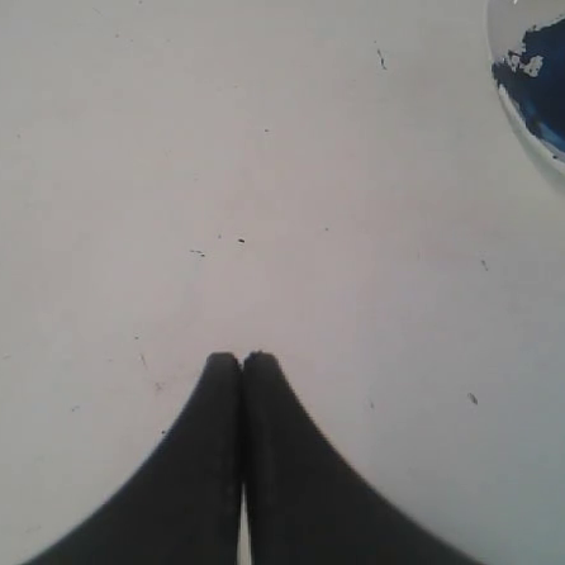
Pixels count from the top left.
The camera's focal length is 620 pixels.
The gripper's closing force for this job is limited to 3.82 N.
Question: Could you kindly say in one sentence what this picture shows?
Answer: It shows a dark two-fingered gripper above a pale, speckled surface, with a partly visible round object with dark blue on it in the upper right corner.

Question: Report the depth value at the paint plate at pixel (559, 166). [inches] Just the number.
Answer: 12.9

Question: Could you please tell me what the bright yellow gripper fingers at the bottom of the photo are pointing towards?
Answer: The gripper fingers at the bottom are actually black or very dark, not bright yellow, and they point up over a pale surface.

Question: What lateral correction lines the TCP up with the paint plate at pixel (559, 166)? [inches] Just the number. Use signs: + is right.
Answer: 6.6

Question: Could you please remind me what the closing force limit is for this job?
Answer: The closing force limit for this job is 3.82 N.

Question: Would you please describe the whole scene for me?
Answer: A pale, mostly bare surface fills the view, scattered with small dark specks and marks. Two dark gripper fingers reach in from the bottom edge, close together at their tips. In the upper right corner, part of a round, whitish dish-like object with a dark blue patch is visible.

